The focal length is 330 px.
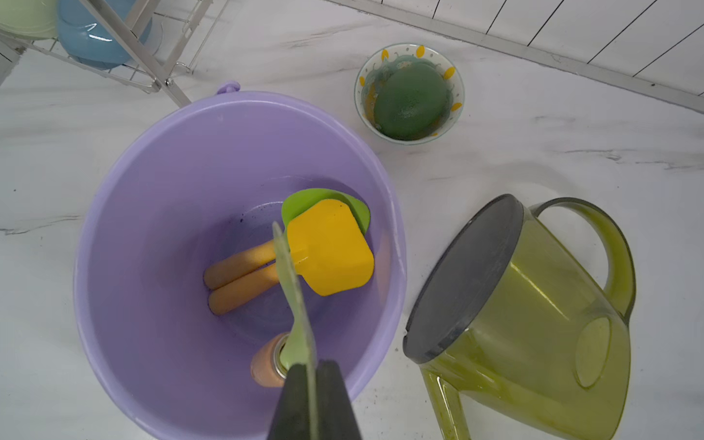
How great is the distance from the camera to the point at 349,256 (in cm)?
24.6

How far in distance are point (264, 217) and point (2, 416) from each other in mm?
340

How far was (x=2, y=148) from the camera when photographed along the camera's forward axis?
37.6 cm

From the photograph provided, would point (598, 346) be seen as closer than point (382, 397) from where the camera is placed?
Yes

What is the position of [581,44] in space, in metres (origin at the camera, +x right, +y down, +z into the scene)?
(0.289, -0.211, 0.442)

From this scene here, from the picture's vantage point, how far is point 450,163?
414 millimetres

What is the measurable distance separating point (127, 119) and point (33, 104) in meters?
0.14

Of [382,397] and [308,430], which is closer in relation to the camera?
[308,430]

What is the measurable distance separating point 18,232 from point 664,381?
734 millimetres

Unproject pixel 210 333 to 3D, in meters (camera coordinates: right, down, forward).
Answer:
(-0.134, 0.099, 0.302)

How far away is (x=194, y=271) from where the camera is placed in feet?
1.06

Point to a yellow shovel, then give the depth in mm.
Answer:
(331,247), 250 mm

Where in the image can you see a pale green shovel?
(294,286)

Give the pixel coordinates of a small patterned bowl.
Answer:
[410, 93]

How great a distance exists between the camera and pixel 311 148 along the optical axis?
0.25 metres

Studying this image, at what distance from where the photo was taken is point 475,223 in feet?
1.20

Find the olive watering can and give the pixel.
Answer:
(526, 332)

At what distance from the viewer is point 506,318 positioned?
10.84 inches

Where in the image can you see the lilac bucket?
(162, 230)

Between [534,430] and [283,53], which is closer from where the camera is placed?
[534,430]

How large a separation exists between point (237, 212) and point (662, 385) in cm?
46.6

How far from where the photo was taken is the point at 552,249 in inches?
11.97
